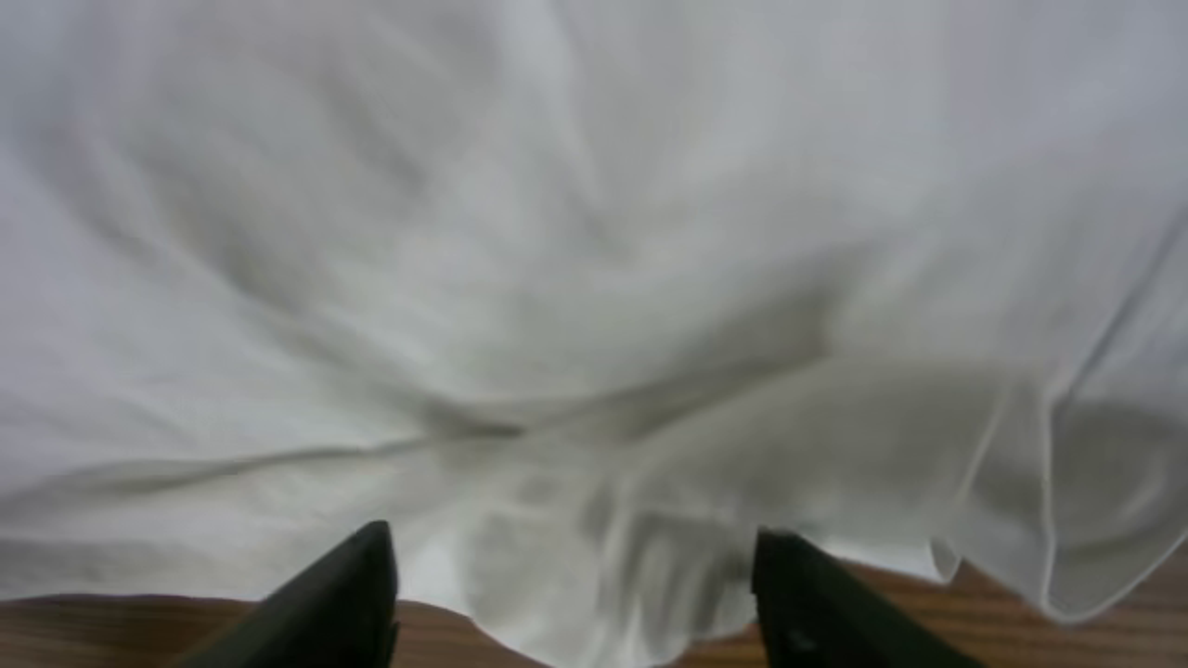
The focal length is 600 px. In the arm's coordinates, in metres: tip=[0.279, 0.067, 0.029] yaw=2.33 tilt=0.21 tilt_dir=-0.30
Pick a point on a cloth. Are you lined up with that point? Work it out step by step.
Cloth: at (587, 286)
Where the gripper would land: (622, 403)
Offset right in the picture ≈ -0.008 m
Offset up in the picture ≈ 0.027 m
Picture right, in the arm's axes = (cos(yaw), sin(yaw)) = (cos(2.33), sin(2.33)) = (-0.688, 0.725)
Picture up, in the arm's axes = (-sin(yaw), cos(yaw)) = (-0.725, -0.688)
Move = offset right · picture right + offset up · picture up = -0.008 · (-0.688, 0.725) + 0.027 · (-0.725, -0.688) = (-0.014, -0.024) m
Goal = tip + move = (0.279, 0.067) + (-0.014, -0.024) = (0.265, 0.043) m
Length of the move = √((-0.014)² + (-0.024)²) = 0.028 m
Lined up (within 0.02 m)? 0.028 ≥ 0.02, so no
